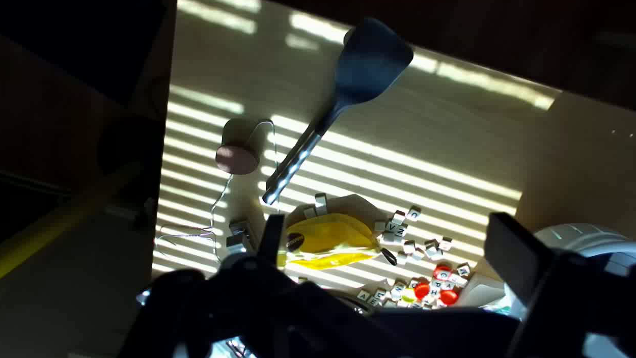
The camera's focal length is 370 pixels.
Which has the larger depth value, the point at [23, 111] or the point at [197, 205]? Answer: The farther one is the point at [23, 111].
Quick one: depth of the point at [26, 347]? I need it in mm. Answer: That's 982 mm.
Let me know the depth of the point at [473, 200]. I need it in mm. Answer: Roughly 640 mm from the viewpoint.
Please give distance of the point at [144, 265] from the point at [23, 111]. I need it in mm. Answer: The distance is about 823 mm.
Length of the straight line joining the point at [473, 200] and the point at [386, 144]? I need it in mm. Answer: Just about 183 mm.
Determine the distance from the point at [197, 205] to the point at [26, 347]. I need it in mm. Answer: That's roughly 743 mm.
Ranking the point at [144, 265] and the point at [472, 314] by distance from the camera, which comes out farther? Answer: The point at [144, 265] is further away.
What's the distance to the point at [386, 144] from the camera position? I need it in mm. Answer: About 610 mm.
